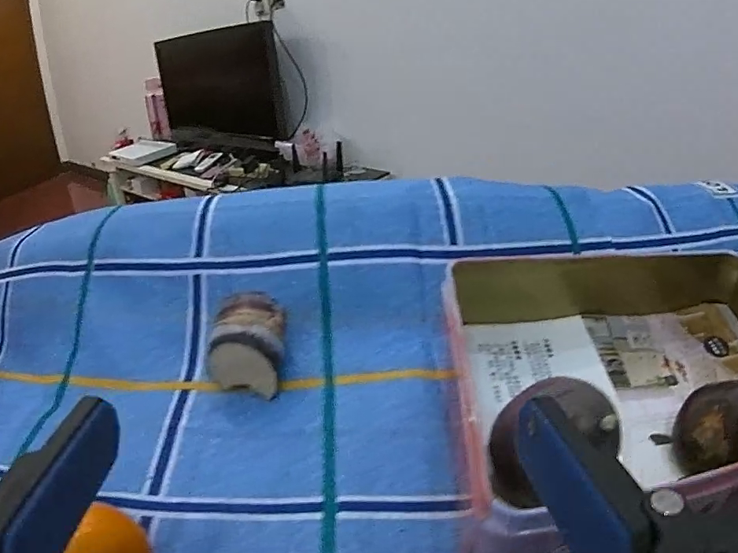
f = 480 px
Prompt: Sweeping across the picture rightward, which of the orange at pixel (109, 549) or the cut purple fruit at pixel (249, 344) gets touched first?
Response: the orange

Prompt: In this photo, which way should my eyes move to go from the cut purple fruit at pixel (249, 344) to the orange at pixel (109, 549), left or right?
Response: left

